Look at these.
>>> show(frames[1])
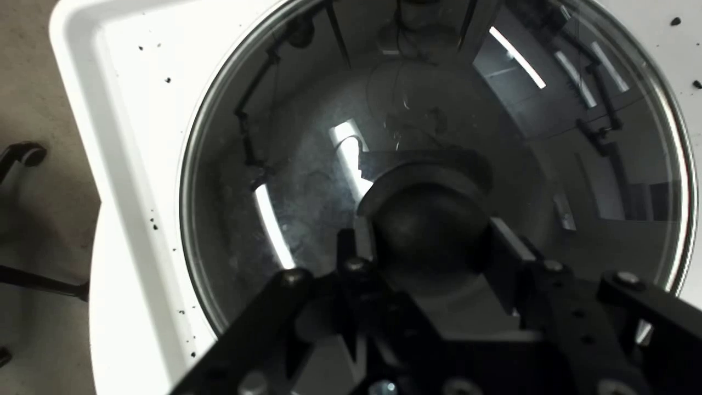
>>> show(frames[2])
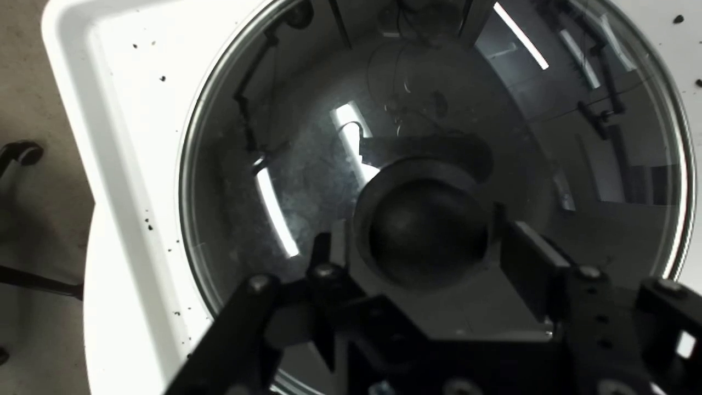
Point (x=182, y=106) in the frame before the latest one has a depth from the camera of 13 inches.
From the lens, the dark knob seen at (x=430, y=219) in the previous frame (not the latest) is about 6 inches away.
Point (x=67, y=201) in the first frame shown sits 48 inches from the camera.
